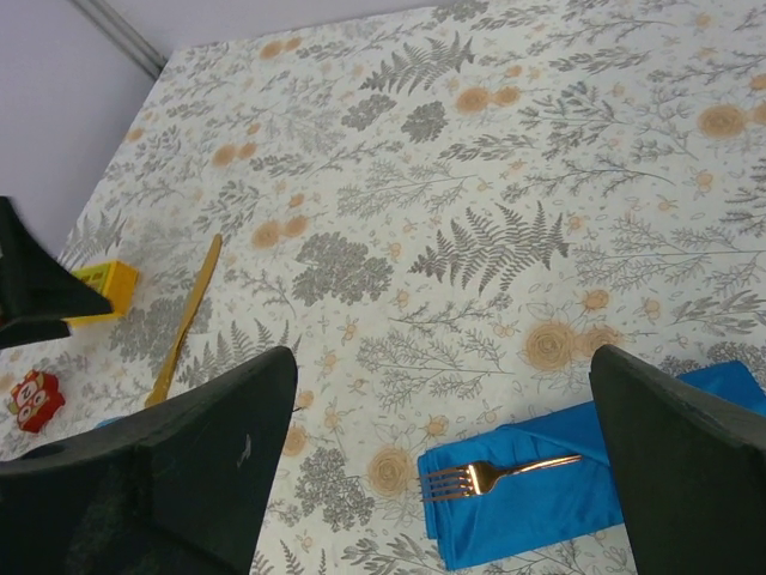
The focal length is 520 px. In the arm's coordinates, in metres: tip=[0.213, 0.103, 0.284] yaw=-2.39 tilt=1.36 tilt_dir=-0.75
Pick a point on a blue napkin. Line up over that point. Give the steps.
Blue napkin: at (551, 506)
Spot straight below the gripper: (572, 477)
Gap right in the image ≈ -0.018 m
Gap up in the image ≈ -0.019 m
Image right, in the arm's axes = (cos(yaw), sin(yaw)) = (cos(-2.39), sin(-2.39)) = (-0.731, -0.683)
Image up, in the arm's axes = (-sin(yaw), cos(yaw)) = (0.683, -0.731)
Move = gap right × image right + gap up × image up = -0.018 × (-0.731, -0.683) + (-0.019) × (0.683, -0.731) = (0.000, 0.026) m
Goal = tip + move = (0.213, 0.103) + (0.000, 0.026) = (0.213, 0.129) m
Distance to move = √(0.000² + 0.026²) = 0.026 m
Already lined up (within 0.02 m)? 0.026 ≥ 0.02, so no
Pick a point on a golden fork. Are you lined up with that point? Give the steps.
Golden fork: at (470, 479)
Spot straight below the gripper: (572, 477)
Gap right in the image ≈ -0.076 m
Gap up in the image ≈ 0.002 m
Image right, in the arm's axes = (cos(yaw), sin(yaw)) = (cos(-2.39), sin(-2.39)) = (-0.731, -0.683)
Image up, in the arm's axes = (-sin(yaw), cos(yaw)) = (0.683, -0.731)
Move = gap right × image right + gap up × image up = -0.076 × (-0.731, -0.683) + 0.002 × (0.683, -0.731) = (0.057, 0.050) m
Goal = tip + move = (0.213, 0.103) + (0.057, 0.050) = (0.270, 0.153) m
Distance to move = √(0.057² + 0.050²) = 0.076 m
Lined up (within 0.02 m)? 0.076 ≥ 0.02, so no
